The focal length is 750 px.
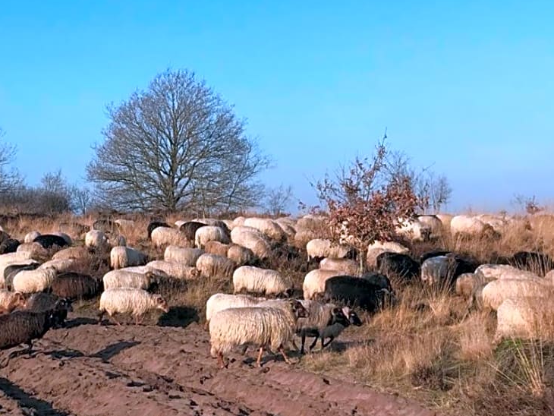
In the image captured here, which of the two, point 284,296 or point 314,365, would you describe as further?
point 284,296

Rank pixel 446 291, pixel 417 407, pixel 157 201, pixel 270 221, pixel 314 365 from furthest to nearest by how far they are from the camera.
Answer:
pixel 157 201 > pixel 270 221 > pixel 446 291 > pixel 314 365 > pixel 417 407

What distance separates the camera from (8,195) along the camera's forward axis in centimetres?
3775

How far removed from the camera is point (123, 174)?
33.0 m

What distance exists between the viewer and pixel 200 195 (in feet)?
109

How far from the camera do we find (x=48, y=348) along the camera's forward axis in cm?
1154

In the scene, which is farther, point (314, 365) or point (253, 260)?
point (253, 260)

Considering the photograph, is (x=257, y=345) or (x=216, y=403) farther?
(x=257, y=345)

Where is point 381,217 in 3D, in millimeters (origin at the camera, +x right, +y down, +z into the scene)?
(2237, 206, 16263)

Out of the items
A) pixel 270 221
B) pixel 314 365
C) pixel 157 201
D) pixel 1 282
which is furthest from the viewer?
pixel 157 201

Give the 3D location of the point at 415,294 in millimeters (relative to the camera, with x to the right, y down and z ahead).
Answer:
(2733, 1718, 14954)

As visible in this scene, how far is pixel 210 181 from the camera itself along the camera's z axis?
33292 mm

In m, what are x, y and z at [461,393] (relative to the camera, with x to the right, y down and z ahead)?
(1.96, 1.97, 8.02)

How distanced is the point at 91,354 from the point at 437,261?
29.6 feet

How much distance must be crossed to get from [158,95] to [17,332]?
23.4m

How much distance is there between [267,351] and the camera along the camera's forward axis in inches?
416

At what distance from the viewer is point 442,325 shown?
1229 cm

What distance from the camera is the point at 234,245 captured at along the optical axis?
1941 centimetres

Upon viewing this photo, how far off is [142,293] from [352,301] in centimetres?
388

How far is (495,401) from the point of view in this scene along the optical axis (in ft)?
25.3

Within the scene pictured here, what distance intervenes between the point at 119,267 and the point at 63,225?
968 centimetres

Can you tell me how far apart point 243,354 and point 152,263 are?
23.8 ft

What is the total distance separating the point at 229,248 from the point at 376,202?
469 cm
